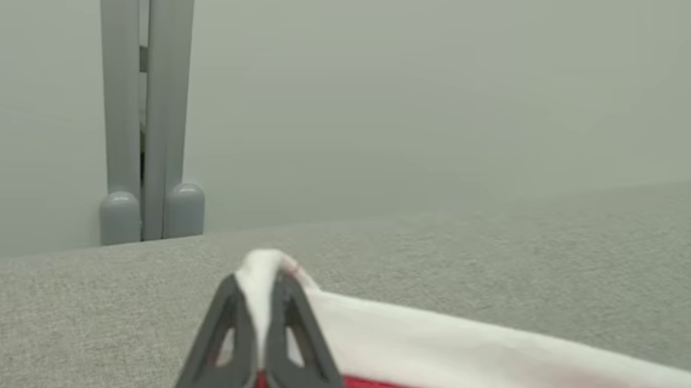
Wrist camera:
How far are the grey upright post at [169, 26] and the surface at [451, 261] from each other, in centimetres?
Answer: 33.0 cm
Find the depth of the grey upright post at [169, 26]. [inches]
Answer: 20.0 in
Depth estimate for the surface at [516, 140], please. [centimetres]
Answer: 80.5 cm
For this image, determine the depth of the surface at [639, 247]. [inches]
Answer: 15.0 in
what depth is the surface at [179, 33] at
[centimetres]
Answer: 51.5 cm
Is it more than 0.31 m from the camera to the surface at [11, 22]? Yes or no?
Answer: Yes
